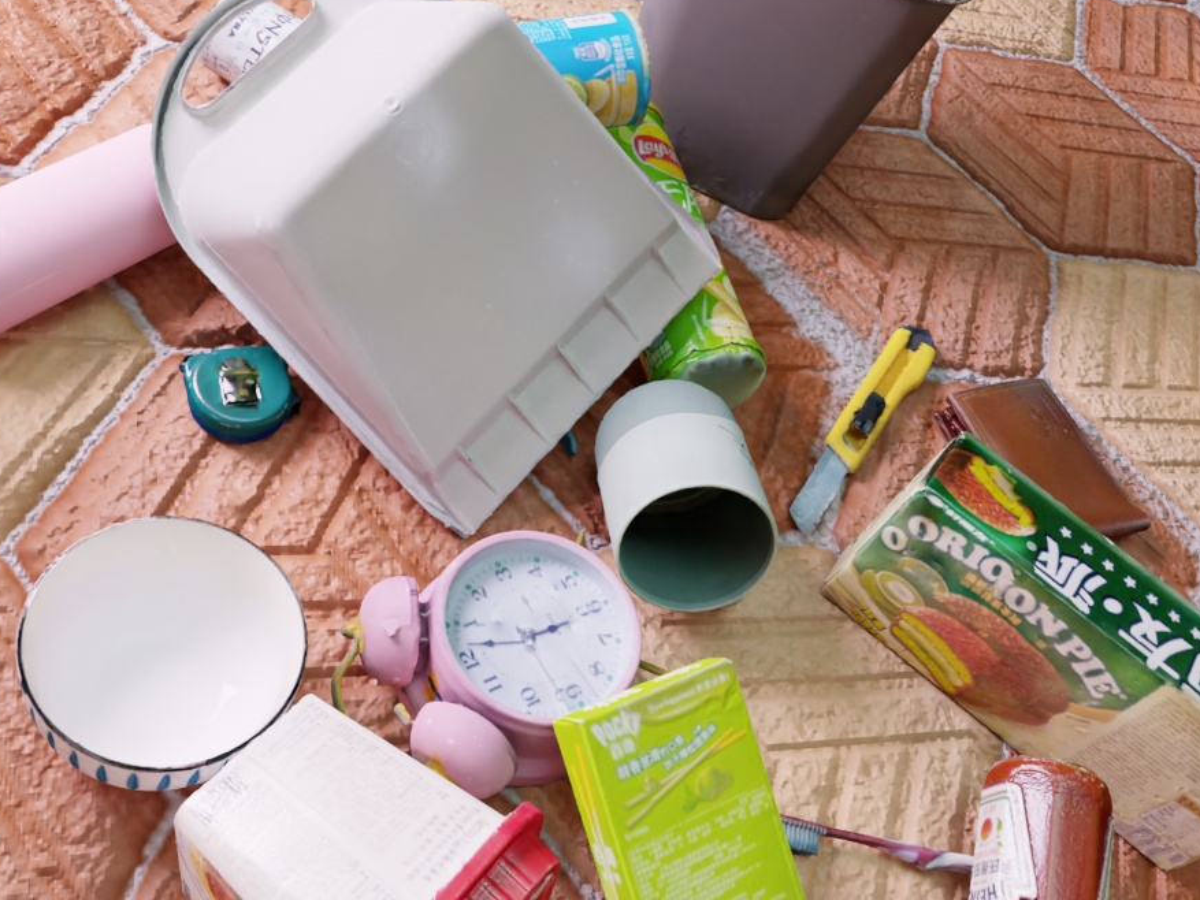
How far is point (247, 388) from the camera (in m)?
0.650
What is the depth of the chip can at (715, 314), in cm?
78.5
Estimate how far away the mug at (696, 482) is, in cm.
66.9
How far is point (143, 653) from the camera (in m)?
0.509
